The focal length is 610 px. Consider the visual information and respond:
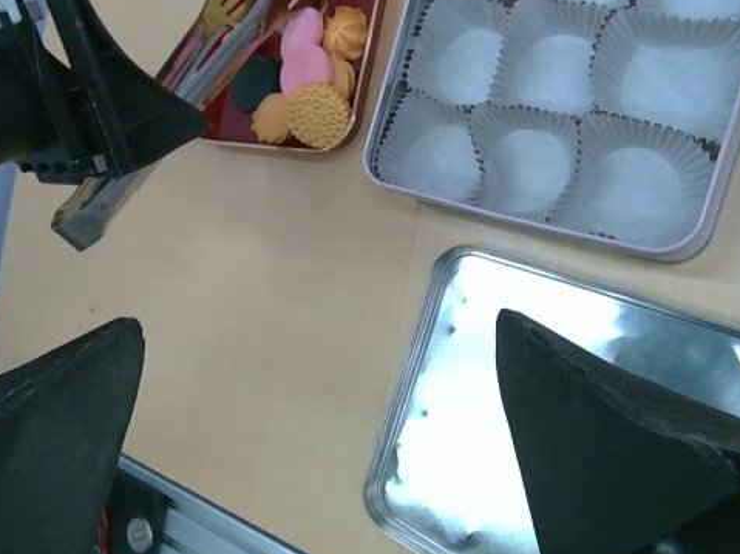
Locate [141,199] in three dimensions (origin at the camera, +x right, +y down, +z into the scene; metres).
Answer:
(-0.208, -0.070, 0.542)

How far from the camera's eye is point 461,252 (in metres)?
0.382

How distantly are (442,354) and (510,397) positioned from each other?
0.249 m

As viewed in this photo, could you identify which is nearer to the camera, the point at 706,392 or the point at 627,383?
the point at 627,383

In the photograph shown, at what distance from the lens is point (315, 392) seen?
1.420 ft

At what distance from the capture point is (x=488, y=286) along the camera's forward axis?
0.374 m

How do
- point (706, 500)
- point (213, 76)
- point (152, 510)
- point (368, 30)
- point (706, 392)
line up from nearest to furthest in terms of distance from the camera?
point (706, 500) → point (706, 392) → point (213, 76) → point (368, 30) → point (152, 510)

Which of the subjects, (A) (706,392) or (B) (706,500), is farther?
(A) (706,392)

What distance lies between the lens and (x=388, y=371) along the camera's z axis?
1.327ft

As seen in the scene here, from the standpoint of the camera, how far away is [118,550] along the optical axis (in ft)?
1.696

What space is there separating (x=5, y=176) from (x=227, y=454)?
46.5 cm

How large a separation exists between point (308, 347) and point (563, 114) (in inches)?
9.08

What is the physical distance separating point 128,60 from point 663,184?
0.291 meters

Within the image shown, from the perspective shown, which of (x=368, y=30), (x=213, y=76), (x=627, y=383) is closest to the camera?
(x=627, y=383)

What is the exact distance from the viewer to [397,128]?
37.1 cm

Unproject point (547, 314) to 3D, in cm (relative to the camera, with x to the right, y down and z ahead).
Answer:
(10.1, 2.1, 35.5)

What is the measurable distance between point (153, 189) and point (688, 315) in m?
0.428

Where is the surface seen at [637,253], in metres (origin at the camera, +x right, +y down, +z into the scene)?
(0.131, -0.012, 0.305)

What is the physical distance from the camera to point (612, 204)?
33.1cm

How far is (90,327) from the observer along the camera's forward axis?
1.862 ft

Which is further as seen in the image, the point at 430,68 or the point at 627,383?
the point at 430,68

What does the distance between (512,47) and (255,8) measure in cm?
17.0

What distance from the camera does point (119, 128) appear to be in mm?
309
